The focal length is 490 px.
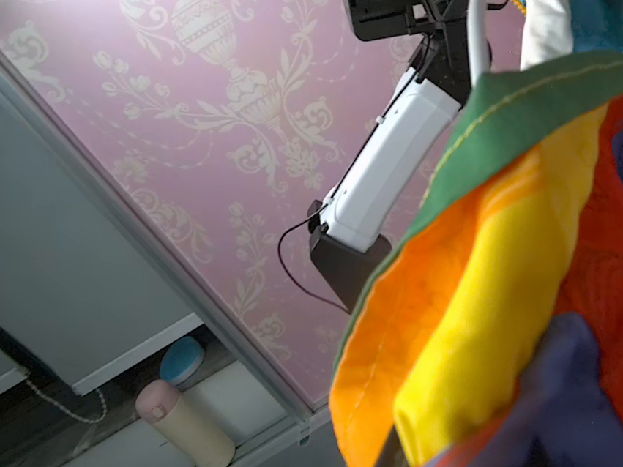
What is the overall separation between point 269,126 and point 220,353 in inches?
19.41

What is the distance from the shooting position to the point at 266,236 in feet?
3.019

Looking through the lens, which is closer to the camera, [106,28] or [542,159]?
[542,159]

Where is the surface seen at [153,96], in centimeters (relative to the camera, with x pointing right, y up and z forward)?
(-22.4, 19.6, 81.7)

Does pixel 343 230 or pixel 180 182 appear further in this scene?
pixel 180 182

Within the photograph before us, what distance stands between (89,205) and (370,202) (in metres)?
0.571

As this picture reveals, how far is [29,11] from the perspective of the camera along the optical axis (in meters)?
0.771

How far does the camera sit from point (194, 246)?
93.2cm

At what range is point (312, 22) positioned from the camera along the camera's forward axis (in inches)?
29.53

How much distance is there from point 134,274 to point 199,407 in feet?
0.987

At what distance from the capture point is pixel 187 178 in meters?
0.875

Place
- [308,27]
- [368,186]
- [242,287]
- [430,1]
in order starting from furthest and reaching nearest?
1. [242,287]
2. [308,27]
3. [368,186]
4. [430,1]

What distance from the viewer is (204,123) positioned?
2.729 ft

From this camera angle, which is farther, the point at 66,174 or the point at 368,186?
the point at 66,174

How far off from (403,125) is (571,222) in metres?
0.411

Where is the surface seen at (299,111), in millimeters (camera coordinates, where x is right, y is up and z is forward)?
(-15, 185, 815)

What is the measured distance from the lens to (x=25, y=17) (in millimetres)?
775

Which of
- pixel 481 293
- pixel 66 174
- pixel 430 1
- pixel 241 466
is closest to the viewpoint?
pixel 481 293

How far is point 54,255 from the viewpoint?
3.204 ft

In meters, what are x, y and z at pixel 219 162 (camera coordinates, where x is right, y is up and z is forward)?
(-0.137, 0.112, 0.860)

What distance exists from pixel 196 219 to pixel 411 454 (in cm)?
86.0

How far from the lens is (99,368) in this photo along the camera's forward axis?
1095 mm
